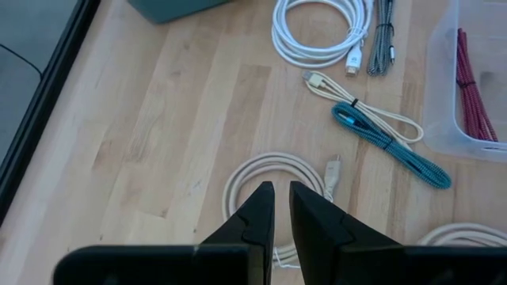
**Does the white connector near x=354, y=55 lie on the left-hand or right-hand side of the gripper?**
Right.

**Would moving the gripper 0.5 m in its pointing direction leave it still before the white connector near x=354, y=55?**
No.

